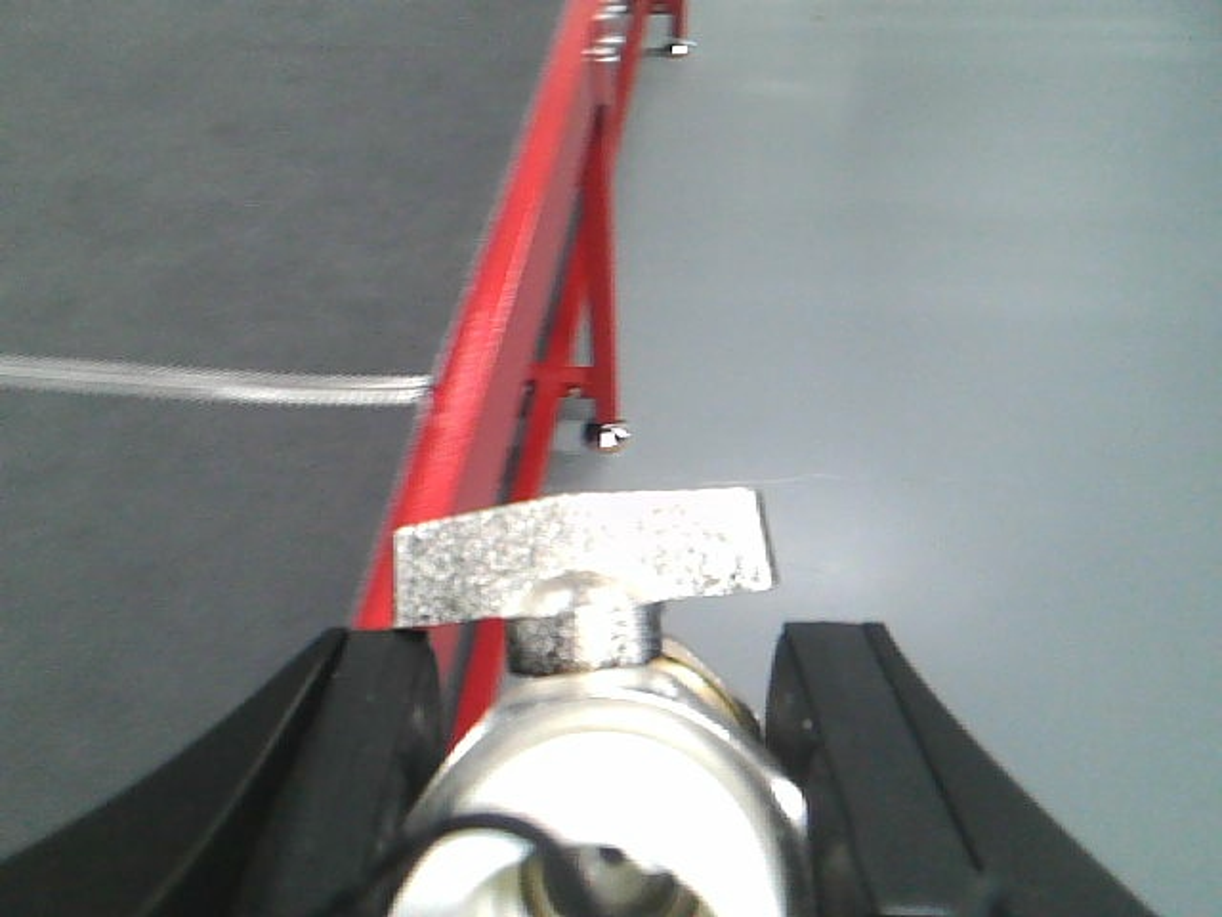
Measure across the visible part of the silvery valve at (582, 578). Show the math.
True size ≈ 2.2 cm
Opposite edges: (575, 496), (591, 669)
Size in the image = √((591 - 575)² + (669 - 496)²) = 174 px
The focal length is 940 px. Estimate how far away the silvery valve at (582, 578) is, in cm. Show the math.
Depth = focal length × true size / size in the image = 940 × 2.2 / 174 = 11.9 cm
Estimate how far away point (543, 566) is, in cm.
11.9
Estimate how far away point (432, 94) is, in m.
0.851
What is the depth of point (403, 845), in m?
0.094
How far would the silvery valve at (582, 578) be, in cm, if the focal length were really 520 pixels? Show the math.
Depth = focal length × true size / size in the image = 520 × 2.2 / 174 = 6.6 cm
